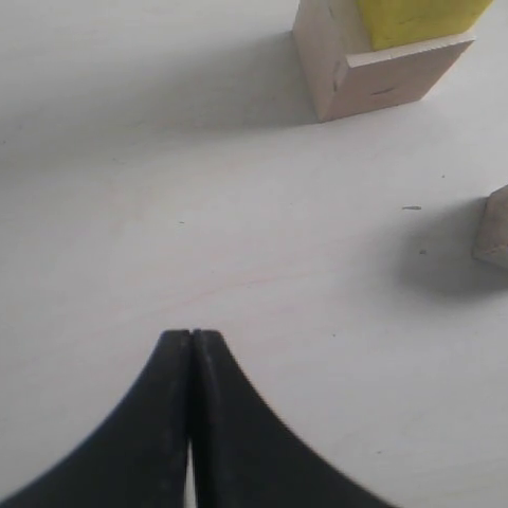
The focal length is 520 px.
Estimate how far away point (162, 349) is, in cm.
10.4
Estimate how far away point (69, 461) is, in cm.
6.7
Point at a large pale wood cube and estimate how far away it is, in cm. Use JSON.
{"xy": [354, 79], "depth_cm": 32.9}
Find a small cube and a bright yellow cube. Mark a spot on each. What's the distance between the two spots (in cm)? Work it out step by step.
Small cube: at (504, 237), depth ≈ 33.1 cm
Bright yellow cube: at (396, 21), depth ≈ 28.8 cm
Difference in the image plane ≈ 14.6 cm
Depth difference = 33.1 − 28.8 = 4.3 cm
Distance = √(difference in the image plane² + depth difference²) = √(14.6² + 4.3²) = 15.2 cm
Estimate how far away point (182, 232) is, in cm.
37.5
